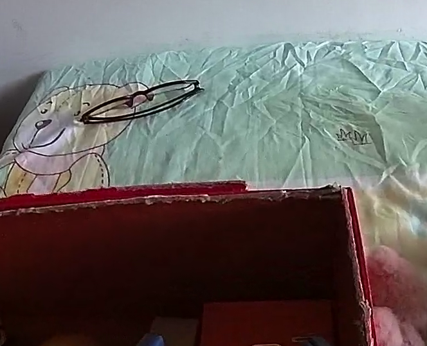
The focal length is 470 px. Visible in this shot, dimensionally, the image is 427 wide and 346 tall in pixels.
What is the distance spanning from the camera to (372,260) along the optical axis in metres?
0.275

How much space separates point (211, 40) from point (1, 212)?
41.2 cm

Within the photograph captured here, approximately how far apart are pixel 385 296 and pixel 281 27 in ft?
1.349

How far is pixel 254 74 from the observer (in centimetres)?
54.5

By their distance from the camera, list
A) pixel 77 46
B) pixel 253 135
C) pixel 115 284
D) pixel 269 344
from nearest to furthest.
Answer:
1. pixel 269 344
2. pixel 115 284
3. pixel 253 135
4. pixel 77 46

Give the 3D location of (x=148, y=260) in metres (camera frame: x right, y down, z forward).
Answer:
(-0.038, 0.051, 0.279)

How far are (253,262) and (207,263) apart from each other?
1.08 inches

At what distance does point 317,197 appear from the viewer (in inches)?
9.23

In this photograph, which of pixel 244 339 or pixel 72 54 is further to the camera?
pixel 72 54

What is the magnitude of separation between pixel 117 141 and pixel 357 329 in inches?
14.06

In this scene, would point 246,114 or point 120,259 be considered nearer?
point 120,259

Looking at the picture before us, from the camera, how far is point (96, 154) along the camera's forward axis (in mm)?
480

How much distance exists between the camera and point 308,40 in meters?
0.589

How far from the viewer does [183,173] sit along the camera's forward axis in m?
0.445

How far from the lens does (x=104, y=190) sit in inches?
9.93

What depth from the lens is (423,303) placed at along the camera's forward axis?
0.259 meters

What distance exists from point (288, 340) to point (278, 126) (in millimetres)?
256

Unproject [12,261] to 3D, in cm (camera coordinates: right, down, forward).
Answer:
(-13.1, 5.5, 28.8)

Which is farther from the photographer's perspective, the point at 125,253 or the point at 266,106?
the point at 266,106

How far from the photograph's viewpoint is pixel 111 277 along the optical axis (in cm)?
29.3

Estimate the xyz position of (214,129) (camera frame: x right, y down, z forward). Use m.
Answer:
(0.001, -0.044, 0.485)

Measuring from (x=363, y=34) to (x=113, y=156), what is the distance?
1.144 feet

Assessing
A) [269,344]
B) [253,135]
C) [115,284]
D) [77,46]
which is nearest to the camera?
[269,344]
